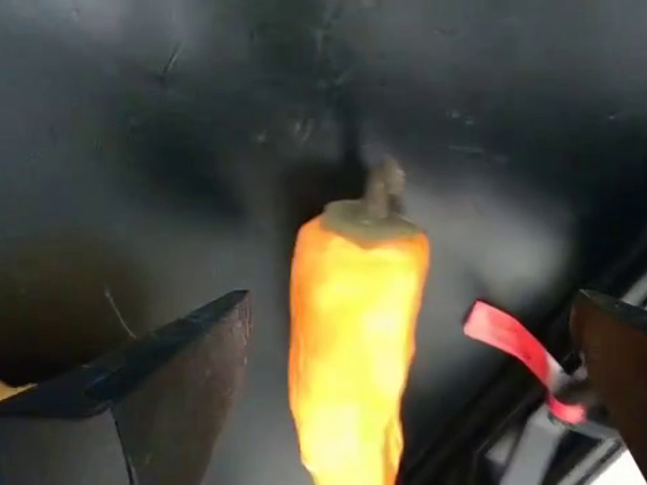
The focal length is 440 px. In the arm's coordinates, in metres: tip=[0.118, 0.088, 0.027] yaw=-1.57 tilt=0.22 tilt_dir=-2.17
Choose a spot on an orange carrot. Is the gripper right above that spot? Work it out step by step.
Orange carrot: pixel (355, 342)
Where the gripper would land: (416, 295)
Gap right in the picture ≈ -0.017 m
Gap up in the picture ≈ -0.012 m
Picture right, in the arm's axes = (cos(yaw), sin(yaw)) = (cos(-1.57), sin(-1.57)) = (0.001, -1.000)
Picture up, in the arm's axes = (-sin(yaw), cos(yaw)) = (1.000, 0.001)
Move = gap right × picture right + gap up × picture up = -0.017 × (0.001, -1.000) + (-0.012) × (1.000, 0.001) = (-0.012, 0.017) m
Target = tip + move = (0.118, 0.088) + (-0.012, 0.017) = (0.106, 0.105) m
Length of the move = √((-0.012)² + 0.017²) = 0.021 m
Lined up (within 0.02 m)? 0.021 ≥ 0.02, so no
